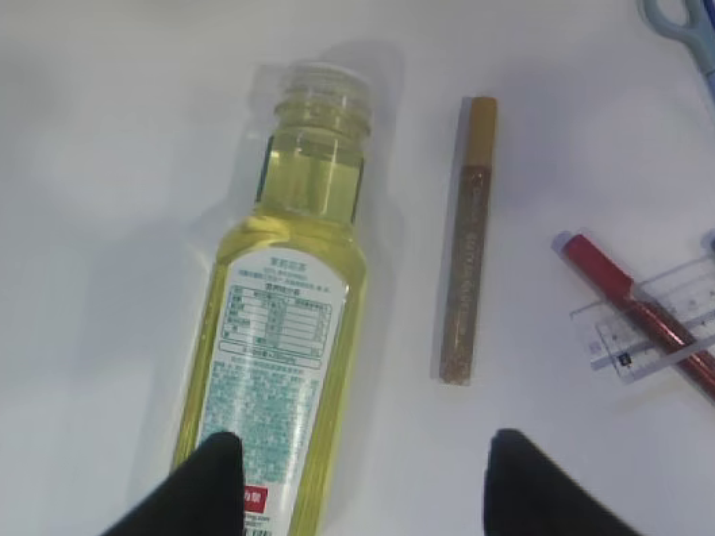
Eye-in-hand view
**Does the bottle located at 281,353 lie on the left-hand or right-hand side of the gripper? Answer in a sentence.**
Relative to the gripper, the bottle located at 281,353 is on the left.

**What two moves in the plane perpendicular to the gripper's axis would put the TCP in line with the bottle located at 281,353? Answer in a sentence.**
To center the bottle located at 281,353 on the tool axis, the gripper moves 2.9 cm to the left and 3.0 cm down.

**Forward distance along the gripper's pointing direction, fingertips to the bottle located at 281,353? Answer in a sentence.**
Along the tool axis, the bottle located at 281,353 sits beyond the tool tip by 11.5 cm.

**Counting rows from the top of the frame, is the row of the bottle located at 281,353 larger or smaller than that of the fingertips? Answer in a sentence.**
The row number is smaller for the bottle located at 281,353.

